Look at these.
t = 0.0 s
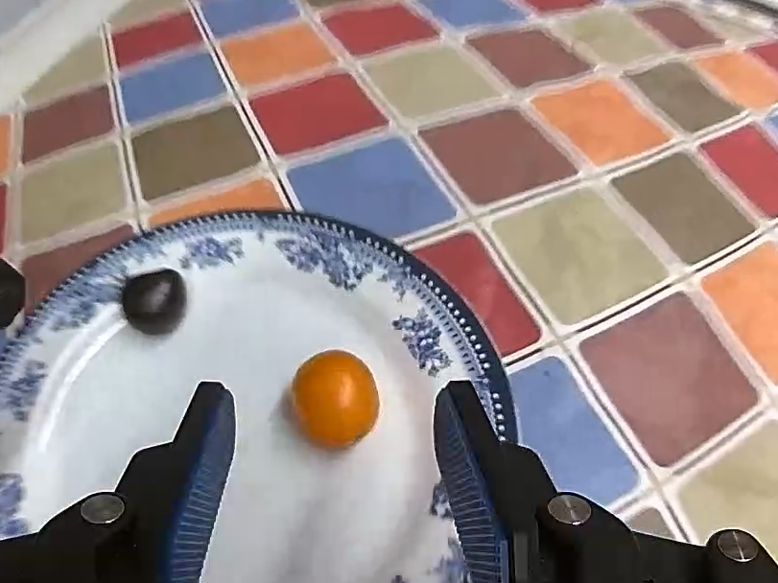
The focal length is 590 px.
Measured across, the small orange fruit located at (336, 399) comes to 31 millimetres.
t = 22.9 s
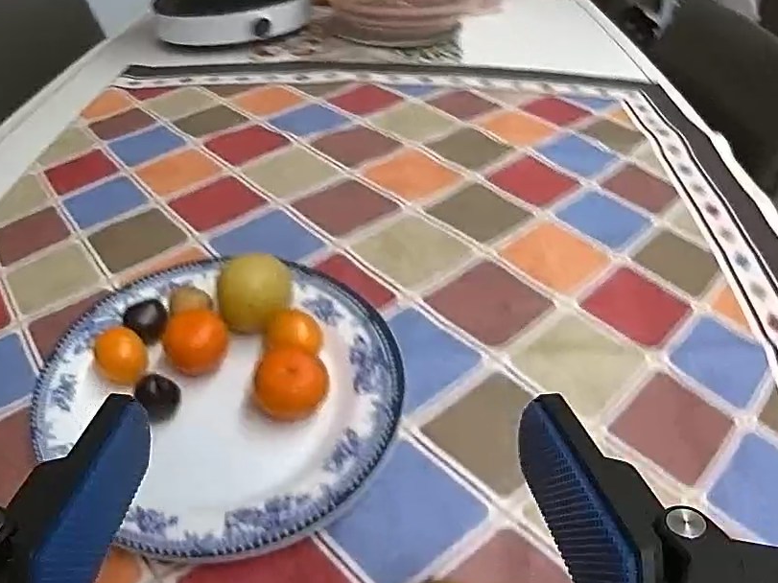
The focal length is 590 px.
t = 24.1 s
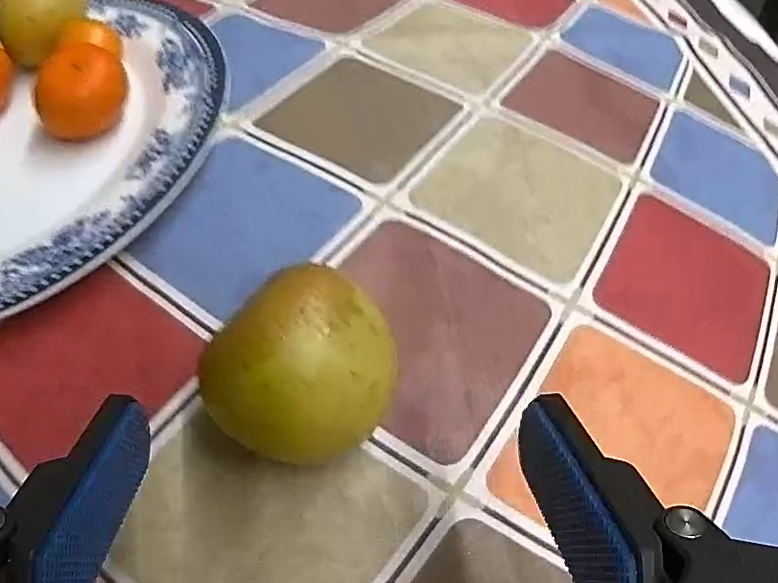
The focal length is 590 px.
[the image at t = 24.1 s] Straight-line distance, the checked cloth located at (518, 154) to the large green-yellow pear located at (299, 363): 145 millimetres.
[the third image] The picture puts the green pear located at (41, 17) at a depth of 238 millimetres.
